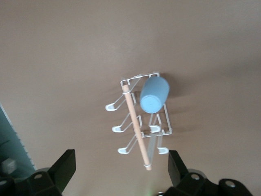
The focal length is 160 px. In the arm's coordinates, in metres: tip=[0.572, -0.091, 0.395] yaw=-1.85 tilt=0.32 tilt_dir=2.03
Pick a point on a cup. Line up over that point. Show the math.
Cup: pixel (154, 95)
Where the gripper would land: (150, 95)
Gap right in the image ≈ 0.009 m
Gap up in the image ≈ 0.002 m
Image right, in the arm's axes = (cos(yaw), sin(yaw)) = (cos(-1.85), sin(-1.85)) = (-0.276, -0.961)
Image up, in the arm's axes = (-sin(yaw), cos(yaw)) = (0.961, -0.276)
Move = gap right × image right + gap up × image up = 0.009 × (-0.276, -0.961) + 0.002 × (0.961, -0.276) = (-0.001, -0.009) m
Goal = tip + move = (0.572, -0.091) + (-0.001, -0.009) = (0.571, -0.100) m
Distance to move = √((-0.001)² + (-0.009)²) = 0.009 m
Lined up before moving (within 0.02 m)? 0.009 < 0.02, so yes
